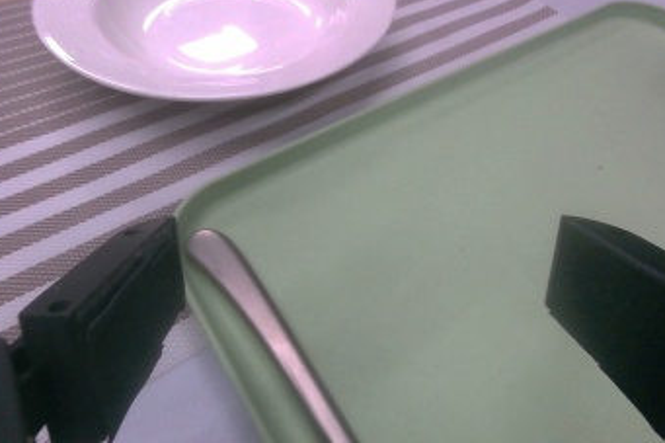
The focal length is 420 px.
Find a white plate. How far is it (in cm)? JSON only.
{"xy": [180, 38], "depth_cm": 27.0}
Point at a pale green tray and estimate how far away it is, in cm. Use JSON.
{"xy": [389, 223], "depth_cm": 19.9}
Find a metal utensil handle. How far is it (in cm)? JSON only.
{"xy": [217, 254], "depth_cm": 18.4}
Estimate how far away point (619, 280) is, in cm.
7.5
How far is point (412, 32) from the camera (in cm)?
29.3
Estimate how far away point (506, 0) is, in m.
0.327
